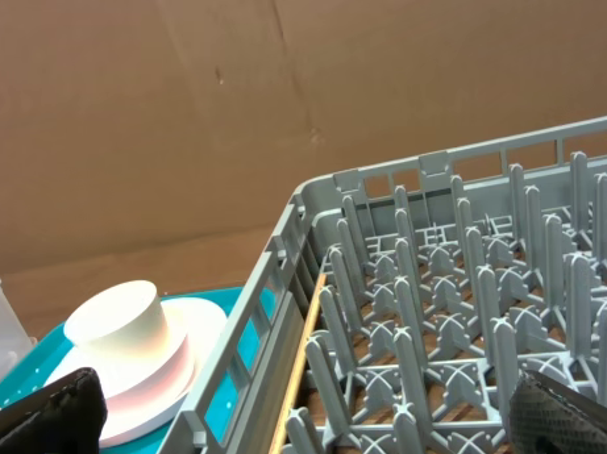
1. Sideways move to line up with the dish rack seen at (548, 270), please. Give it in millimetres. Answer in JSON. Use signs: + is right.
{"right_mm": 182}
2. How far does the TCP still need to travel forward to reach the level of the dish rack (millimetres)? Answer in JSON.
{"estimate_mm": 211}
